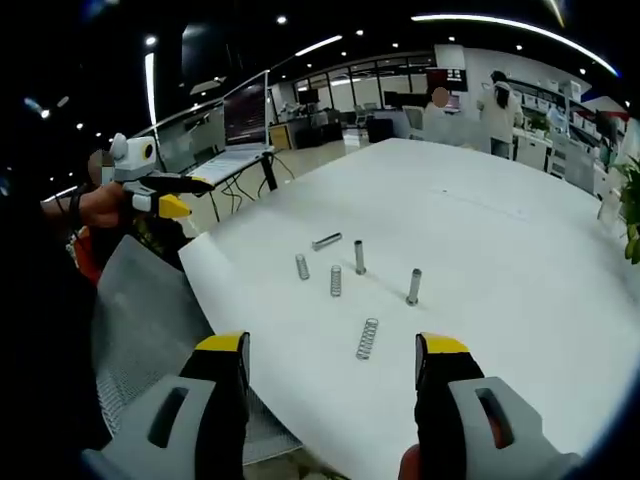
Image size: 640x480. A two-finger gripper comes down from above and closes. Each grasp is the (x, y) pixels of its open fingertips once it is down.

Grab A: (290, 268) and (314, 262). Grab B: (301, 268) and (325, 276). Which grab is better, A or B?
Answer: A

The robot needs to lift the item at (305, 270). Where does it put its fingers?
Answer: [[292, 270], [313, 266]]

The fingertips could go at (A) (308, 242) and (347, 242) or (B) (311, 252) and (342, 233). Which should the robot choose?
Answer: B

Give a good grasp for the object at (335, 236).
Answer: [[309, 250], [345, 234]]

